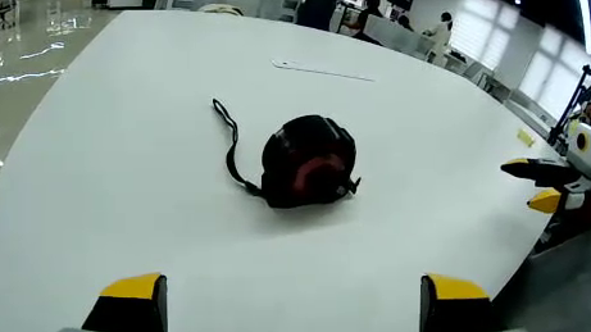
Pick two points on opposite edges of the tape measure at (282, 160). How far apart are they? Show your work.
True size ≈ 8.1 cm
Edges: (275, 207), (289, 122)
Size in pixels = sqrt((289 - 275)^2 + (207 - 122)^2) = 86 px
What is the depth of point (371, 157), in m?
0.384
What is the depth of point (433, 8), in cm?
565.0
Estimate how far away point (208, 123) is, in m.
0.334
